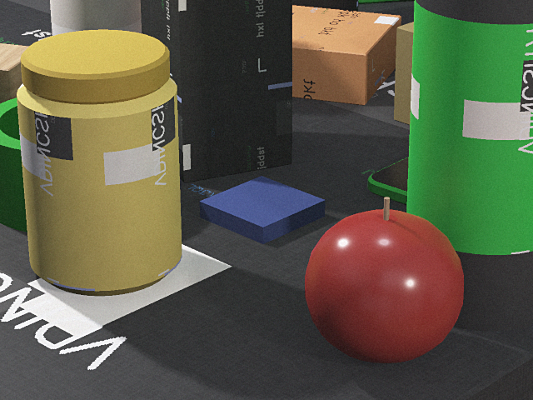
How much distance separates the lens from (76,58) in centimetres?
70.0

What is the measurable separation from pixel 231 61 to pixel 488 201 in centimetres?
22.3

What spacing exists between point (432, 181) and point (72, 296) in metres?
0.188

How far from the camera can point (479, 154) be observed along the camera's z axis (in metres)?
0.658

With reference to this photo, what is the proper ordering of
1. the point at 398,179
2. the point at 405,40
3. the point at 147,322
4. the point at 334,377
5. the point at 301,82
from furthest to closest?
the point at 301,82 > the point at 405,40 > the point at 398,179 > the point at 147,322 > the point at 334,377

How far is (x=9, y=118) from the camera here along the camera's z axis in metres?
0.832

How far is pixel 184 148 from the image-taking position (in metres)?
0.845

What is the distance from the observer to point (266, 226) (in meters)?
0.778

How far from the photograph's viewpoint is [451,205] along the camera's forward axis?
674mm

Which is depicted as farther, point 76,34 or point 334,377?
point 76,34

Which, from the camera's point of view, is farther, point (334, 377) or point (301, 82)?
point (301, 82)

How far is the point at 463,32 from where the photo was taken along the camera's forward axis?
0.640 meters

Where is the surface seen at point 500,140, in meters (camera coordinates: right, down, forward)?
(0.104, -0.026, 0.654)

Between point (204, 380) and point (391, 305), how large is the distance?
92 millimetres

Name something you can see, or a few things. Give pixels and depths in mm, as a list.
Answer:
- jar (100, 161): 692 mm

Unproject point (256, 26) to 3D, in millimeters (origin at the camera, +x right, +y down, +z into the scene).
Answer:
(-6, -98, 835)

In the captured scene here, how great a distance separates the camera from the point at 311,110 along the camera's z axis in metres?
0.963

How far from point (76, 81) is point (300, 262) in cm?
15.9
